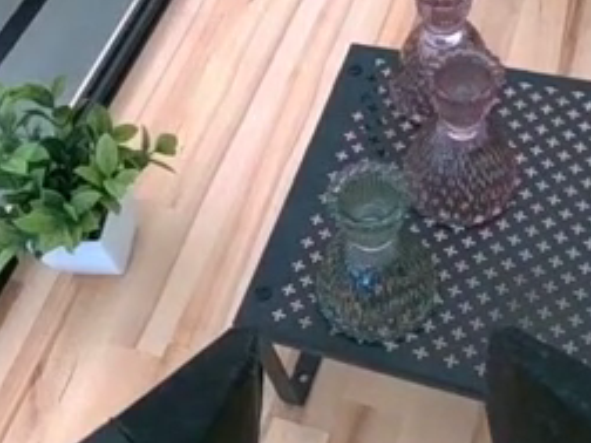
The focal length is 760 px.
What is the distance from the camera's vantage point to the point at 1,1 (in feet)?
7.09

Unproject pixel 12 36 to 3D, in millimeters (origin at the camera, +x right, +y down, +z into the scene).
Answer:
(-766, -502, 2076)

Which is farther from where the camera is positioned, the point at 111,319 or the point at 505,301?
the point at 111,319

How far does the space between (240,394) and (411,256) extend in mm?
324

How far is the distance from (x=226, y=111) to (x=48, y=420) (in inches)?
11.95

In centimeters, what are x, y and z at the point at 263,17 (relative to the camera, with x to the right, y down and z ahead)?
(-3.0, -19.8, 74.3)

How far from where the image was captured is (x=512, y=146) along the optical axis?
456 mm

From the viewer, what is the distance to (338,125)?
1.587 ft

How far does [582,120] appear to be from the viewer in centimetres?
45.8

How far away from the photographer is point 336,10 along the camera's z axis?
73.3 centimetres

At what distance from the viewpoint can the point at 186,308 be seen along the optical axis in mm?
588

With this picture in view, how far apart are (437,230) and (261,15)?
39.2 centimetres

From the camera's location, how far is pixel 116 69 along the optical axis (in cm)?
72.4

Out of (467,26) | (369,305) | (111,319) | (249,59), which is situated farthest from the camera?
(249,59)

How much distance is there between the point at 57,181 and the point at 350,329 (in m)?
0.23

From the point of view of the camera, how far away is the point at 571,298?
0.40 meters

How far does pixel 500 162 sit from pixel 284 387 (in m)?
0.21

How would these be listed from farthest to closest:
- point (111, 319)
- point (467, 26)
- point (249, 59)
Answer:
1. point (249, 59)
2. point (111, 319)
3. point (467, 26)

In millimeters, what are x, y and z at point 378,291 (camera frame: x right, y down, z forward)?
(44, 37, 399)

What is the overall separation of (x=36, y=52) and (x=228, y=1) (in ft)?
4.68

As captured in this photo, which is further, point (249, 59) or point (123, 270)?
point (249, 59)

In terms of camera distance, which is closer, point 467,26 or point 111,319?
point 467,26

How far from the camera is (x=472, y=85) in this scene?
14.99 inches
